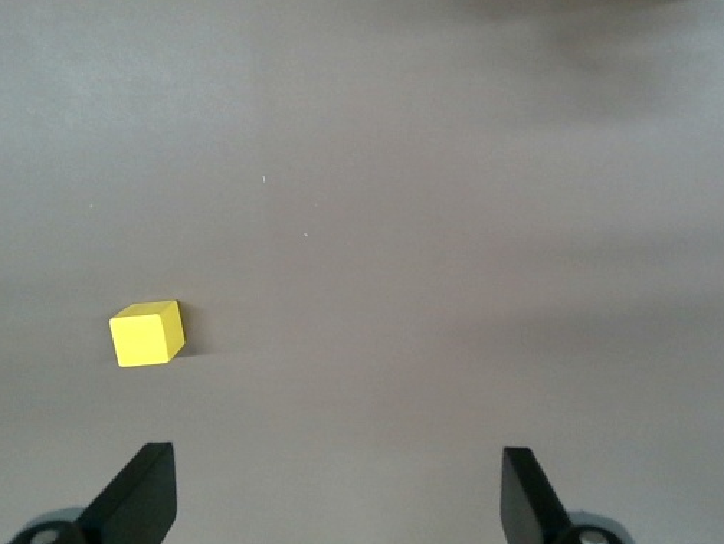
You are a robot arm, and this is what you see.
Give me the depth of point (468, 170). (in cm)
53.3cm
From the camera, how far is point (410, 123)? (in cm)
52.5cm
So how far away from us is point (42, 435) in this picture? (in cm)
61.3cm
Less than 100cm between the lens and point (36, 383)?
yep
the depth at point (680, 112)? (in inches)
20.2in
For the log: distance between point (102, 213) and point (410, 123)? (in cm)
31.5cm
